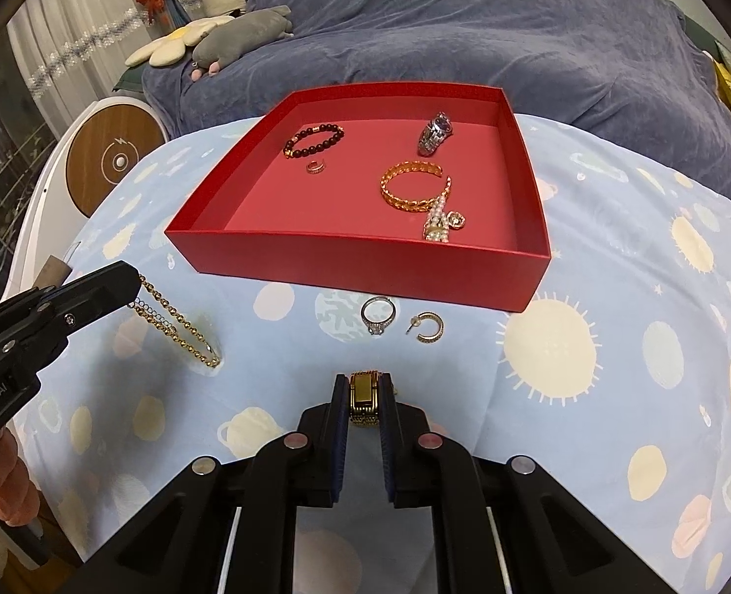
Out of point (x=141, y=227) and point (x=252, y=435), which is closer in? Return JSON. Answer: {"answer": "point (x=252, y=435)"}
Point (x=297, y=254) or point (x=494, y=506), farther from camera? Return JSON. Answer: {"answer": "point (x=297, y=254)"}
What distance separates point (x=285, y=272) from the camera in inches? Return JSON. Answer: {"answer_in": 7.4}
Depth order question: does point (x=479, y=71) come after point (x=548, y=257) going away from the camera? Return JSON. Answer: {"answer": true}
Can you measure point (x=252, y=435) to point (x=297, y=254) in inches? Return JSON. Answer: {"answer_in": 4.2}
